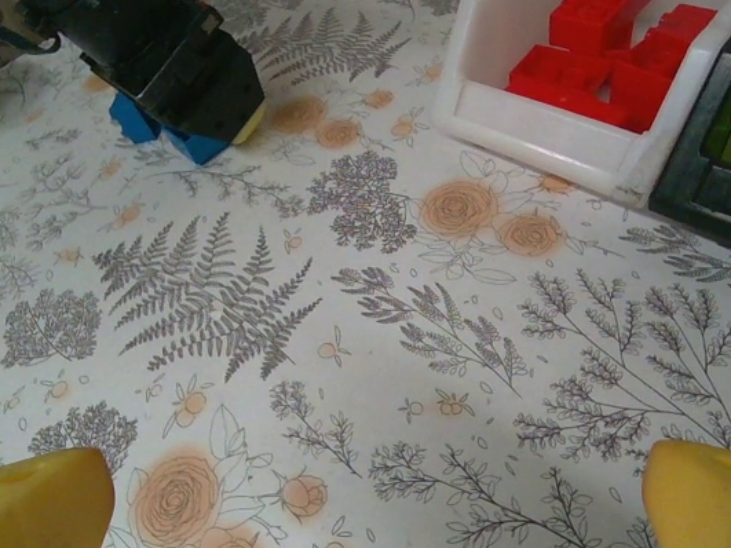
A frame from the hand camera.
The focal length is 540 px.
Depth reading at the surface at <728, 327>? Answer in meters. Reply in plain English.
=> The surface at <728, 327> sits about 0.218 m away.
Is the surface at <558, 329> nearer the camera than the surface at <443, 48>, or is it the reverse? Reply in plain English.
=> The closer one is the surface at <558, 329>.
Calculate the distance from the surface at <728, 327> to the surface at <680, 28>. Answer in meters. Reply in plain English.
=> Approximately 0.162 m.
Which is nearer to the camera, would you say: the surface at <610, 412> or the surface at <680, 28>? Reply in plain English.
=> That would be the surface at <610, 412>.
Estimate depth: the surface at <50, 205>. Answer in meters. Reply in plain English.
=> That's 0.376 m.
Tell me the distance from the camera to the surface at <310, 382>. Answer in meters. Reply in plain English.
=> Estimated at 0.249 m.
Kindly provide the distance between the surface at <310, 382> and the surface at <50, 205>. Answer in meters. Reply in plain English.
=> Somewhere around 0.254 m.
